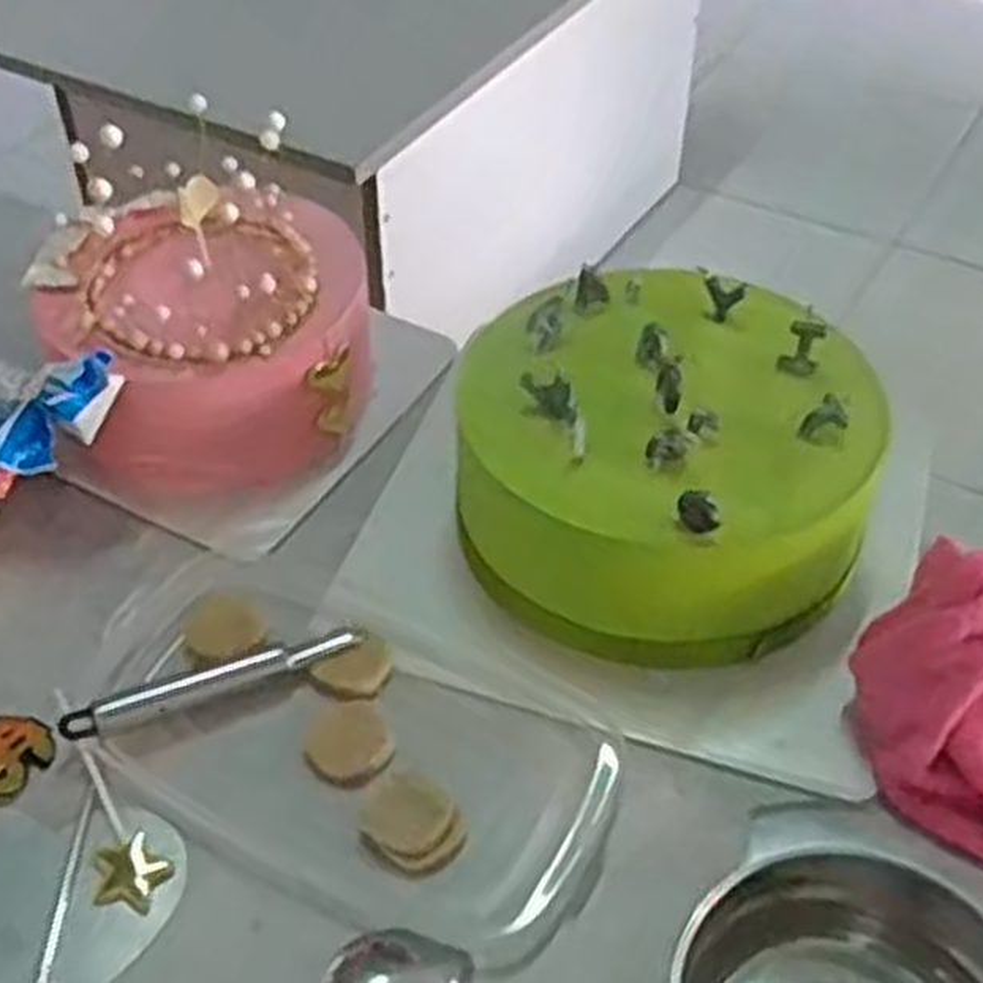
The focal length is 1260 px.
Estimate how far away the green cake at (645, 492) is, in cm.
60.7
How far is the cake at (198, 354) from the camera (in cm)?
68.5
